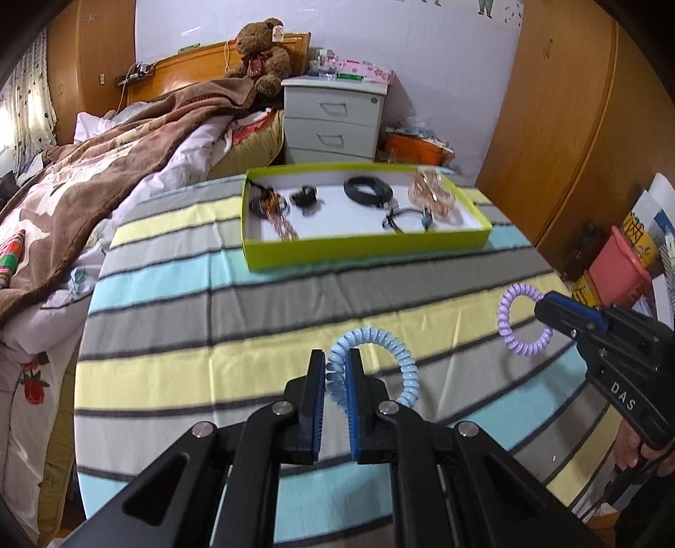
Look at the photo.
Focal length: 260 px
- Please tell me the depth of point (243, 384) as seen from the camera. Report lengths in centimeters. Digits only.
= 16.2
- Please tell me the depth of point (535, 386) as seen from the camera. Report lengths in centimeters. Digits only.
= 17.0
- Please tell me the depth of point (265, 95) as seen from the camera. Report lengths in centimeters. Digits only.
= 81.6
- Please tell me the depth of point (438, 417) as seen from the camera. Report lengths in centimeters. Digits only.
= 15.7
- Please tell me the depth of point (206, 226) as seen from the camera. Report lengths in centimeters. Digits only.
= 26.0
